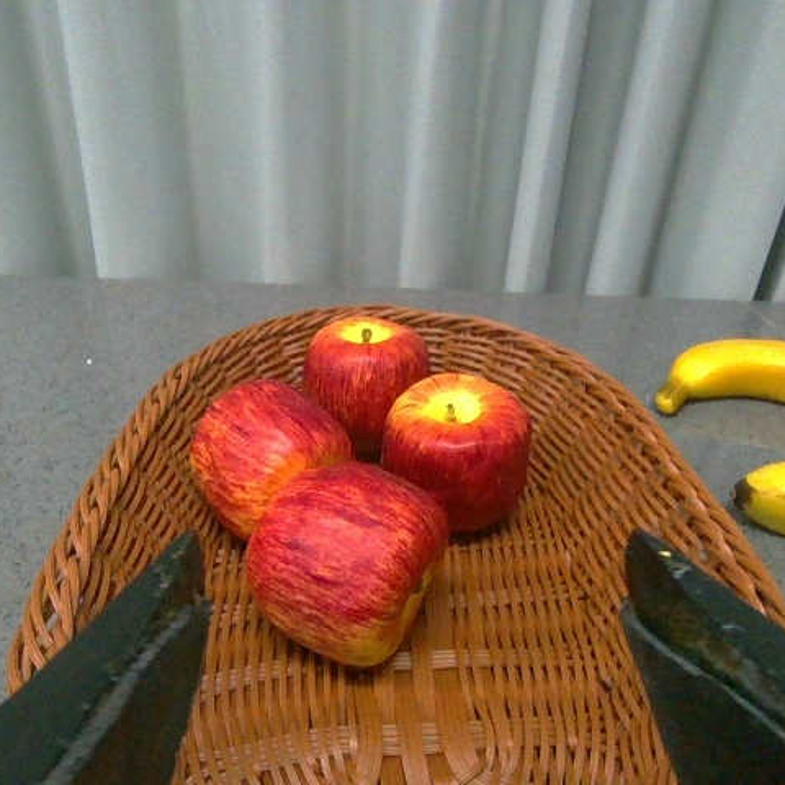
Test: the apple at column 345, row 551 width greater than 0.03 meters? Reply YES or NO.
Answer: YES
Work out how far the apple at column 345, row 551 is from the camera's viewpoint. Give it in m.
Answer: 0.216 meters
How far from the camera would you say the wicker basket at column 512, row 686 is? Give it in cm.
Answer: 23.9 centimeters
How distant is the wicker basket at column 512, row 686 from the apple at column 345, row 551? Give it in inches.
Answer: 3.4 inches
